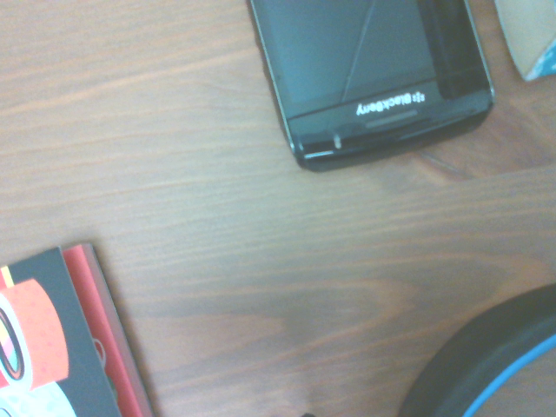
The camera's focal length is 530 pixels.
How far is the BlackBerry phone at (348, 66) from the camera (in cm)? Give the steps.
True size ≈ 6.2 cm
Opposite edges: (272, 87), (475, 32)
Size in pixels = √((475 - 272)² + (87 - 32)²) = 210 px
Depth = focal length × true size / size in pixels = 530 × 6.2 / 210 = 15.6 cm
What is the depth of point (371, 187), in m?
0.178
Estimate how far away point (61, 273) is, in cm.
16.5
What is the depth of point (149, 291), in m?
0.179
